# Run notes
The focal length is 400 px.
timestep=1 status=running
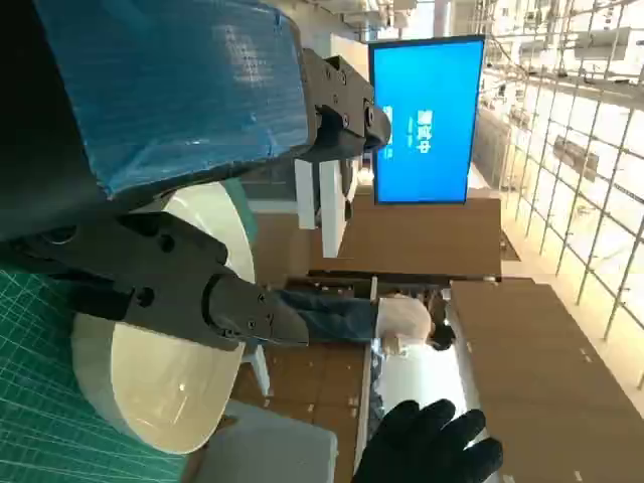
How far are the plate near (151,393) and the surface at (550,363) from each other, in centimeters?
284.7
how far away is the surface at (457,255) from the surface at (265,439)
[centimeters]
281.2
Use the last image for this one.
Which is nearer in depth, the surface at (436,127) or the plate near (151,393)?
plate near (151,393)
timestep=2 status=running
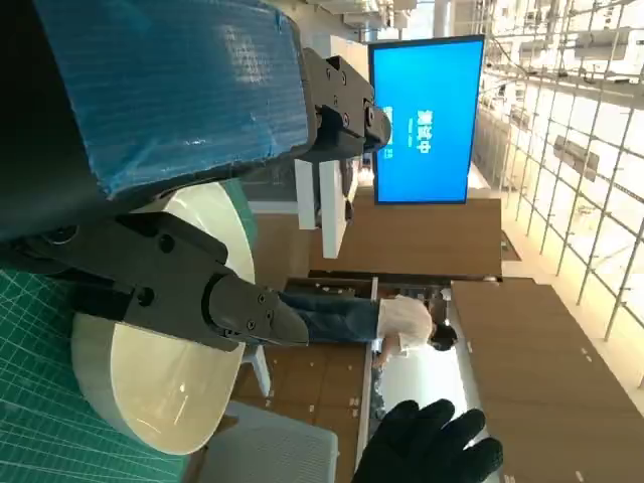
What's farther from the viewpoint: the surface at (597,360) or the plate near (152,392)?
surface at (597,360)
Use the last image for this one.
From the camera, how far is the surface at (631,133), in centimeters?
337.5
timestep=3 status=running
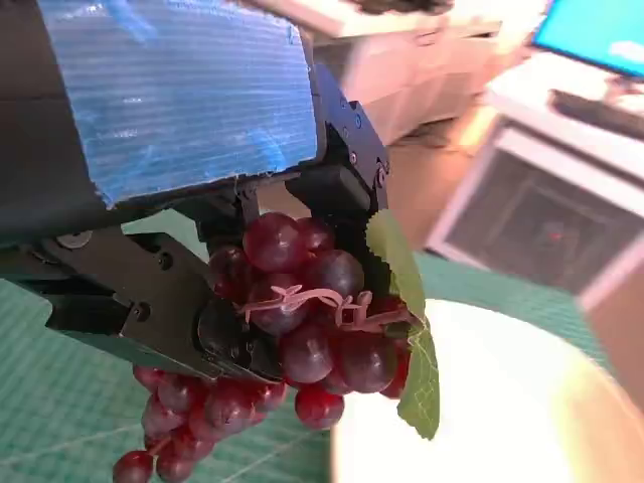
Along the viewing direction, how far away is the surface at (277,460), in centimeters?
25.9
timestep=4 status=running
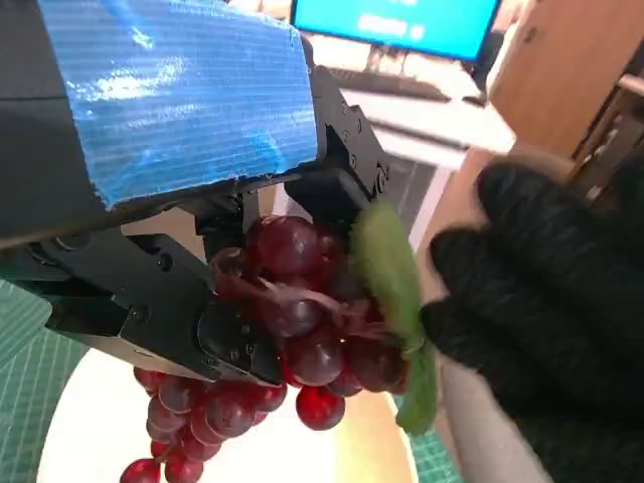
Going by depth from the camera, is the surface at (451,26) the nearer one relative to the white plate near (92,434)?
No.
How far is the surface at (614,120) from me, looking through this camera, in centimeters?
236.4
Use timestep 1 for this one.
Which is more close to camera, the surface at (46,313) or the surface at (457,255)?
surface at (46,313)
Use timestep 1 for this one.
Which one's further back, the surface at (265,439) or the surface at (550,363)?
surface at (550,363)
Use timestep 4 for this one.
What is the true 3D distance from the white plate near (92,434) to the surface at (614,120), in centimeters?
298.7
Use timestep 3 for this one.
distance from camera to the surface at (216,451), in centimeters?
25.2
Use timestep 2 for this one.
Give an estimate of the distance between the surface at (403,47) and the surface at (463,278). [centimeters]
254.9
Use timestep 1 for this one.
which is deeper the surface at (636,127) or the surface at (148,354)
surface at (636,127)
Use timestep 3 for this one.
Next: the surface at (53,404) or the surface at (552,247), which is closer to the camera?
surface at (53,404)
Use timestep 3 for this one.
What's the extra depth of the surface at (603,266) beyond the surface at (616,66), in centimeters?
25.4
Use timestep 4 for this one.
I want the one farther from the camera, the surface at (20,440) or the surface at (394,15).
surface at (394,15)
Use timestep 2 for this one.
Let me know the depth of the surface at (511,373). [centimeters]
251.7
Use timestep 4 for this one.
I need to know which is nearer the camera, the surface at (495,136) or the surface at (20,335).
surface at (20,335)
